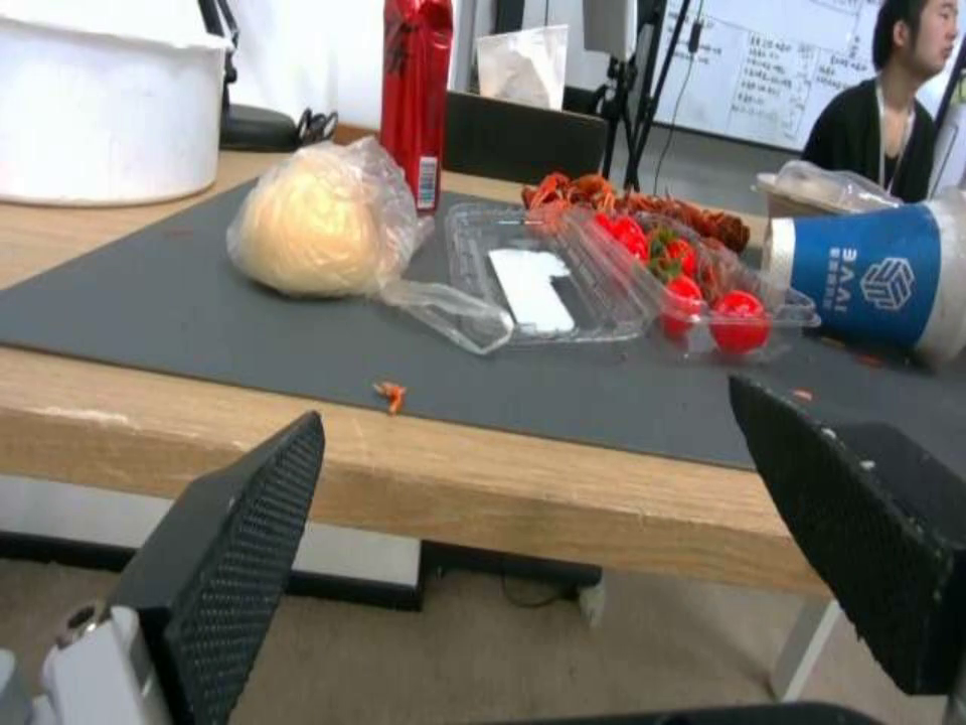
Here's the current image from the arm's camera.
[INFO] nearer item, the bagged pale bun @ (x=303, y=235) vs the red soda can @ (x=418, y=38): the bagged pale bun
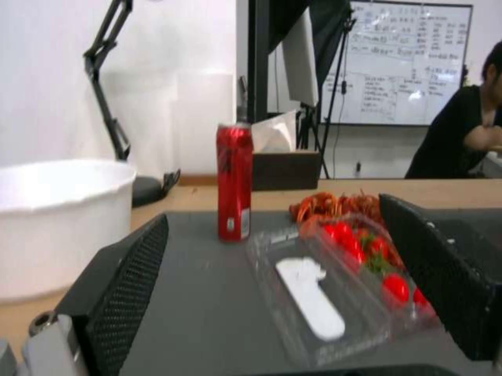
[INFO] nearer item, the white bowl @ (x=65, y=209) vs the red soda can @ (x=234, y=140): the white bowl
